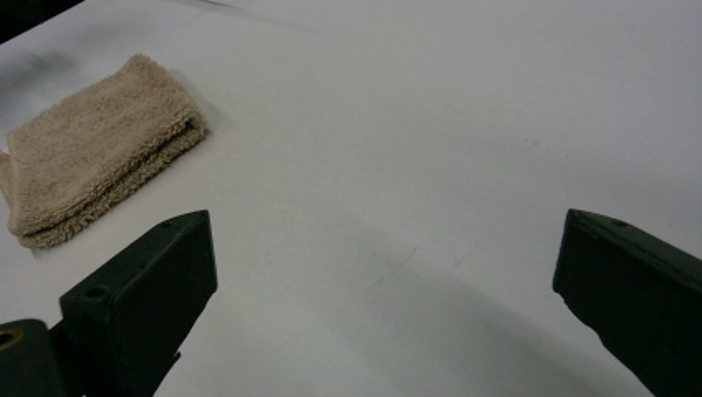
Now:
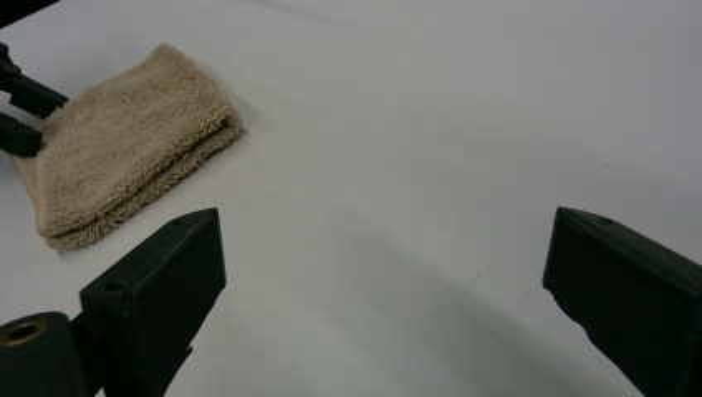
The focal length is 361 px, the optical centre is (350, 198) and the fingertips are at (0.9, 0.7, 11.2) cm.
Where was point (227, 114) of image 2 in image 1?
[190, 116]
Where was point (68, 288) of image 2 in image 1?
[43, 287]
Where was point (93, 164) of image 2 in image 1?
[66, 168]
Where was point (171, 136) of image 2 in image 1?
[137, 138]
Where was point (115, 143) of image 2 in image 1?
[87, 147]
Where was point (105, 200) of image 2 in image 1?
[73, 200]
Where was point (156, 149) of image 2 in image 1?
[123, 151]
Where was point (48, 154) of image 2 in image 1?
[25, 160]
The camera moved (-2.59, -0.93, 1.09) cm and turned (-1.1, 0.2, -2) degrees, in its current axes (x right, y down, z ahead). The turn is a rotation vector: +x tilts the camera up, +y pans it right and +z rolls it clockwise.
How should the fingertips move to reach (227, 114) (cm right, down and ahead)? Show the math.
Same point in image 1: (190, 116)
Lens distortion: small
With the camera's turn undone = (190, 116) rotated by (1.1, -0.2, 2) degrees = (191, 103)
Disparity in x = 191 - 227 = -36 px
Pixels from centre = 191 - 350 = -159 px
Depth = (focal length × move right - pixels from centre × move ahead) / disparity = (361 × (-2.59) - (-159) × 1.09) / (-36) = (-934.99 - (-173.31)) / (-36) = -761.68 / (-36) = 21.2 cm
Right of the camera = (x - centre x) × depth / focal length = (227 - 350) × 21.2 / 361 = -7.2 cm
Down from the camera = (y - centre y) × depth / focal length = (114 - 198) × 21.2 / 361 = -4.9 cm
From the fingertips = (right, down, depth) - fingertips = (-7.2, -4.9, 21.2) - (0.9, 0.7, 11.2) = (-8.1, -5.6, 10.0) cm
Between the fingers? no
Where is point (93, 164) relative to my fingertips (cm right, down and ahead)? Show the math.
Same point in image 1: (66, 168)
Lens distortion: small
With the camera's turn undone = (66, 168) rotated by (1.1, -0.2, 2) degrees = (65, 151)
Disparity in x = 65 - 93 = -28 px
Pixels from centre = 65 - 350 = -285 px
Depth = (focal length × move right - pixels from centre × move ahead) / disparity = (361 × (-2.59) - (-285) × 1.09) / (-28) = (-934.99 - (-310.65)) / (-28) = -624.34 / (-28) = 22.3 cm
Right of the camera = (x - centre x) × depth / focal length = (93 - 350) × 22.3 / 361 = -15.9 cm
Down from the camera = (y - centre y) × depth / focal length = (164 - 198) × 22.3 / 361 = -2.1 cm
From the fingertips = (right, down, depth) - fingertips = (-15.9, -2.1, 22.3) - (0.9, 0.7, 11.2) = (-16.8, -2.8, 11.1) cm
Between the fingers? no
